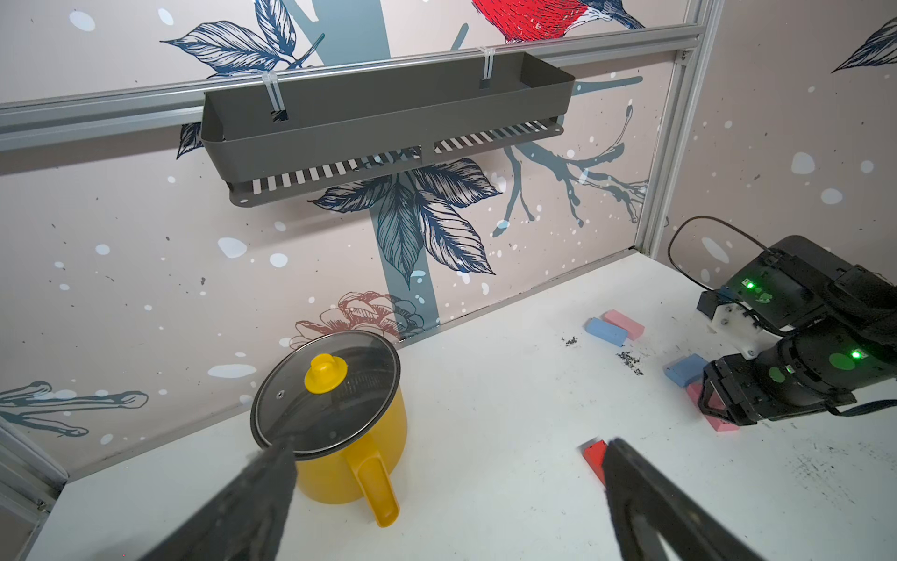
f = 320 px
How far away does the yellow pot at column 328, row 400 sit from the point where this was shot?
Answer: 35.0 centimeters.
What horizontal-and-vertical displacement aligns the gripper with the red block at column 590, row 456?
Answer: Right by 18.1 centimeters, then down by 28.2 centimeters.
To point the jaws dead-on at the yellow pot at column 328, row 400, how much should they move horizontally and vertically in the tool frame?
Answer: Left by 13.1 centimeters, then down by 18.7 centimeters.
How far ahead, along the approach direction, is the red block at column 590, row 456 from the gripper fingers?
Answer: 19.3 centimeters.
